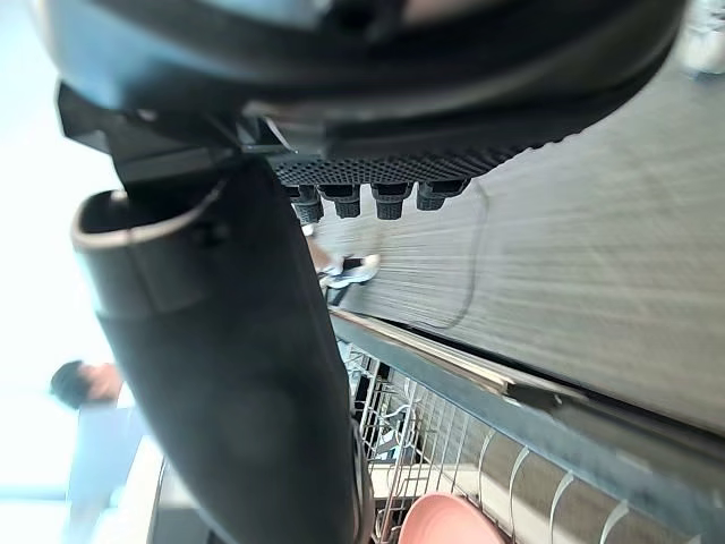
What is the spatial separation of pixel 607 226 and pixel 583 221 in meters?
0.06

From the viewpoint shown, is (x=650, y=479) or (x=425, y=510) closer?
(x=650, y=479)

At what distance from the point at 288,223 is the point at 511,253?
1012 mm

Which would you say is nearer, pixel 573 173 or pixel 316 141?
pixel 316 141

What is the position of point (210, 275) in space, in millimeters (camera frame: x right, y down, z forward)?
(-23, 0, 50)

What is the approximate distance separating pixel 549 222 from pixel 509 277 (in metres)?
0.18

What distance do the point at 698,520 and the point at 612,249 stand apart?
738 millimetres

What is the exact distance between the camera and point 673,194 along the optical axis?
0.65m

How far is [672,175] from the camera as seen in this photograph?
2.156ft

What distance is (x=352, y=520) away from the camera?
7.0cm

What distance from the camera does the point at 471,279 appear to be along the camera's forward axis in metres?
1.09

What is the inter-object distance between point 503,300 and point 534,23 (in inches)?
39.06

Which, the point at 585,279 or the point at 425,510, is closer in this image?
the point at 425,510

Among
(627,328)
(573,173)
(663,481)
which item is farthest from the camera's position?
(573,173)

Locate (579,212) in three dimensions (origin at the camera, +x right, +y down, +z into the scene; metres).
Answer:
(0.509, -0.151, 0.816)

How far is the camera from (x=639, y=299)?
65.8cm

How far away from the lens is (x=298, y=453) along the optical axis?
60 millimetres

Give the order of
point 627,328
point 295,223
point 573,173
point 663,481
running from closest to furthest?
point 295,223 → point 663,481 → point 627,328 → point 573,173

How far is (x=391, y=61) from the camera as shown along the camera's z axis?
0.04 meters

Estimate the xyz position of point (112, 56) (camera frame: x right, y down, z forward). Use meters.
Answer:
(-0.029, -0.025, 0.039)

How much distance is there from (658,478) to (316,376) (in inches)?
6.55

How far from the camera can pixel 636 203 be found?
27.82 inches

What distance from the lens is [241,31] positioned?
0.04 meters
